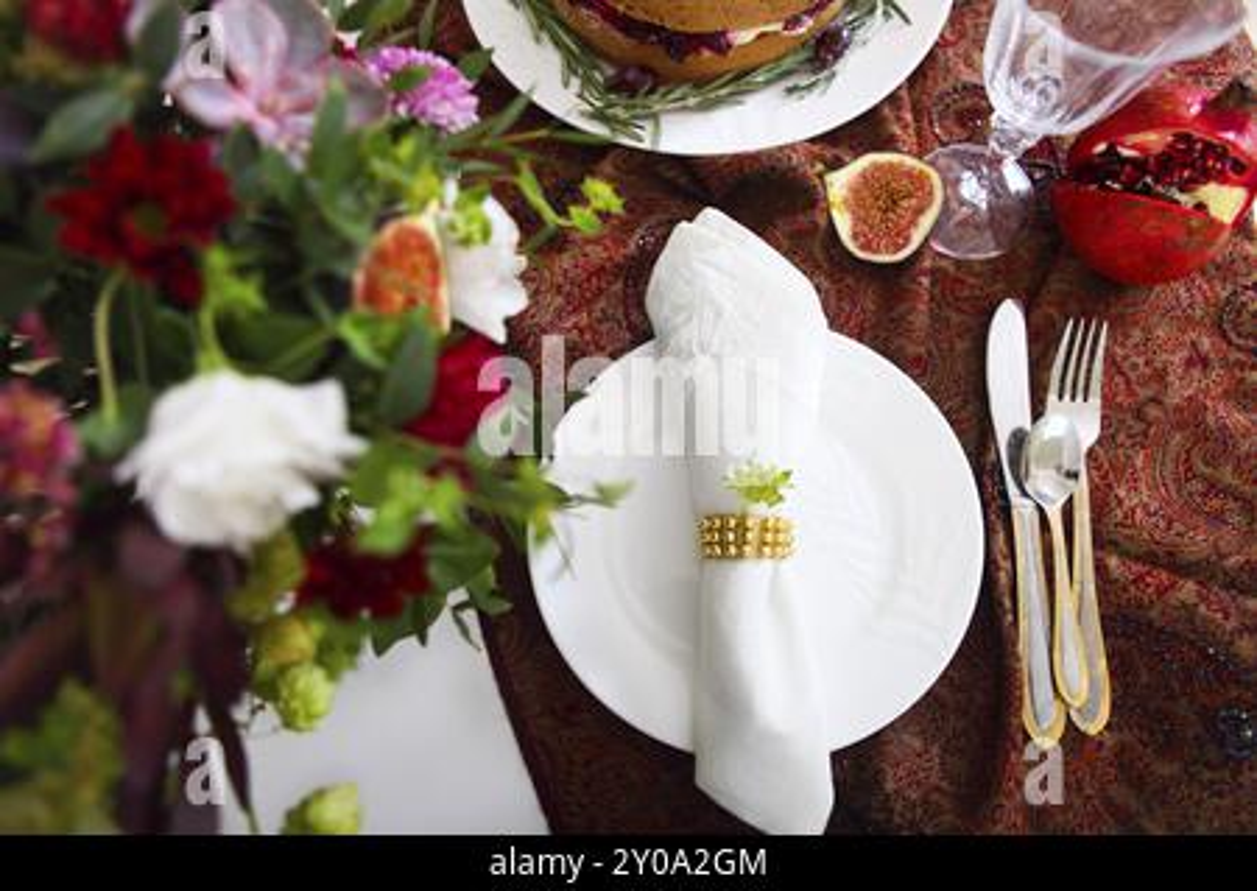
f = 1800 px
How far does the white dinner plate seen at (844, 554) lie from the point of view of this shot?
Around 92.5 centimetres
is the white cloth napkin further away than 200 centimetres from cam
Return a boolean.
False
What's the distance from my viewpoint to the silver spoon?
Around 95.2 centimetres
